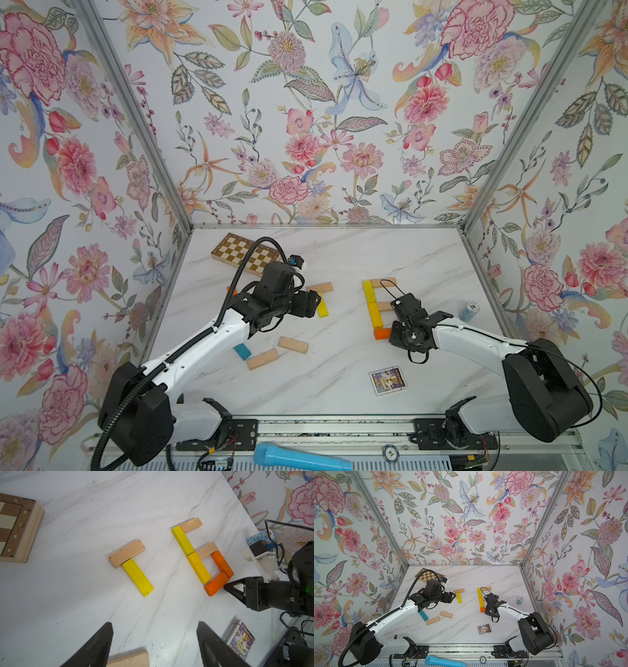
In the eye-in-hand camera, how far vertically is the loose beige plank seen at column 129, row 659 from the gripper's approach line? Answer in a sentence.
Nudge it 15.4 centimetres down.
What's the forward offset of the loose beige plank seen at column 129, row 659 from the fingertips along the tool axis? Answer in a sentence.
I'd say 5.0 centimetres.
In which direction and by how much should the end effector translate sideways to align with the spare yellow plank seen at column 137, row 576? Reply in plain English.
Roughly 4.2 centimetres left for the spare yellow plank seen at column 137, row 576.
What's the forward offset of the spare yellow plank seen at column 137, row 576 from the fingertips along the tool axis? Tell me briefly.
Estimated 15.9 centimetres.
The loose beige plank seen at column 129, row 659: left or right of the hand? Tell me briefly.
Left!
